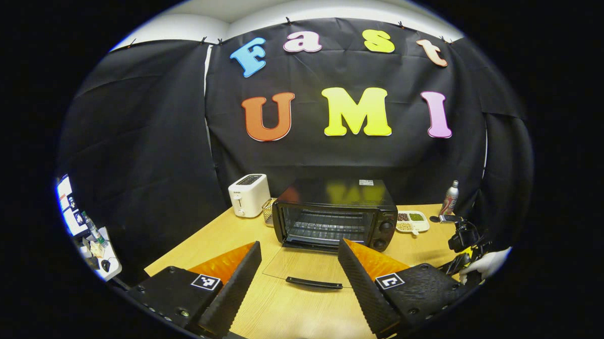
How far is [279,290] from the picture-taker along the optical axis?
274mm

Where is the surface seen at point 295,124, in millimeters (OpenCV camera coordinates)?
(-31, -246, 753)

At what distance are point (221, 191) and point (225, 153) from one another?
0.940 ft

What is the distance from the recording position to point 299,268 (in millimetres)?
347

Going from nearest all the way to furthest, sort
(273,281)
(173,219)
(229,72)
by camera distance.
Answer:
(273,281), (173,219), (229,72)

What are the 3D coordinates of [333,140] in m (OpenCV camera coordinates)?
(0.145, -0.154, 0.731)

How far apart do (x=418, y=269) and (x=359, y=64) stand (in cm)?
89.6

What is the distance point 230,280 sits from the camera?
67mm

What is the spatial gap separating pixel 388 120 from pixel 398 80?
0.885 feet

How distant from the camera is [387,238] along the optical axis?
0.321m

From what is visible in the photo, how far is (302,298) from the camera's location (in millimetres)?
250

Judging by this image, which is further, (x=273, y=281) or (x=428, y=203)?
(x=428, y=203)

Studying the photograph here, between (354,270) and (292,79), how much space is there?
864 mm

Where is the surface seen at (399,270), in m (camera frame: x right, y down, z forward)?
(0.063, 0.073, 0.069)

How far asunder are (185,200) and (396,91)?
1278 millimetres

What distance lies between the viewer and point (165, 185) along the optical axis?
59.6cm

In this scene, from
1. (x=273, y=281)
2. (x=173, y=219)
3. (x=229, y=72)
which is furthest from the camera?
(x=229, y=72)

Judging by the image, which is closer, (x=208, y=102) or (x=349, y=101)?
(x=349, y=101)

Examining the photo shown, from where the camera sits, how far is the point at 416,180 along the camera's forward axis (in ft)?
2.200

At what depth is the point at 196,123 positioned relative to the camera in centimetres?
75.5

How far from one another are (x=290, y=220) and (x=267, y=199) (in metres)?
0.308

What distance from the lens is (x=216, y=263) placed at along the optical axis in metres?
0.086

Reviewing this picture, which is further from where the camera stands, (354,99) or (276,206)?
(354,99)
